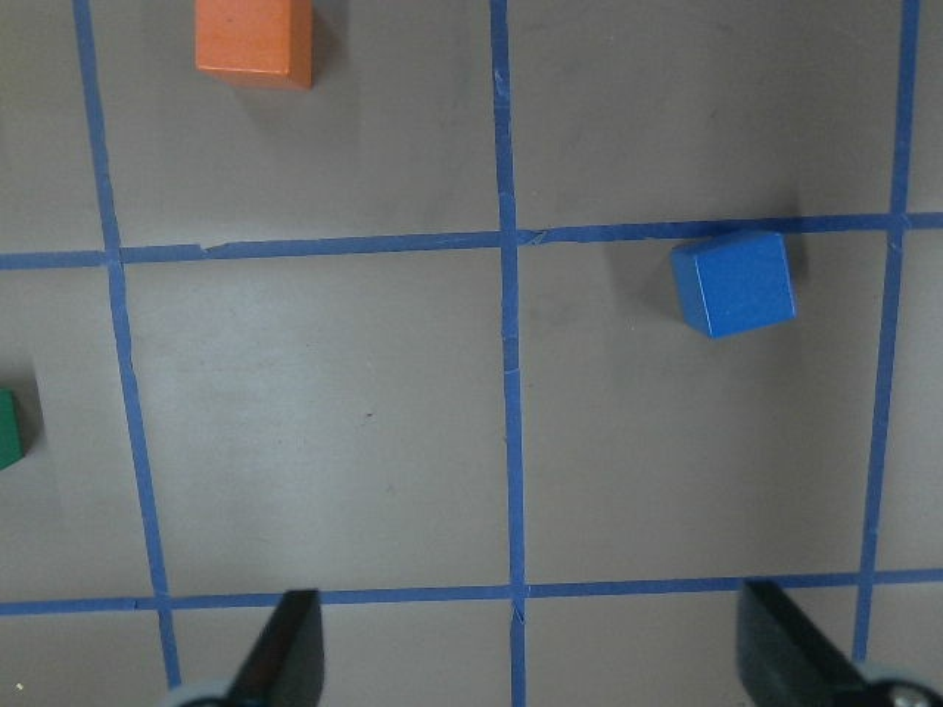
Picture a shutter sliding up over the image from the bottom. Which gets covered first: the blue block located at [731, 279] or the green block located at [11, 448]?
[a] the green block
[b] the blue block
a

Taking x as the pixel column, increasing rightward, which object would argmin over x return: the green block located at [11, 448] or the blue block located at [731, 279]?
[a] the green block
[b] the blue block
a

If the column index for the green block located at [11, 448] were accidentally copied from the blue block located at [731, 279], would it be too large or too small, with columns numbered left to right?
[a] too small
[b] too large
b

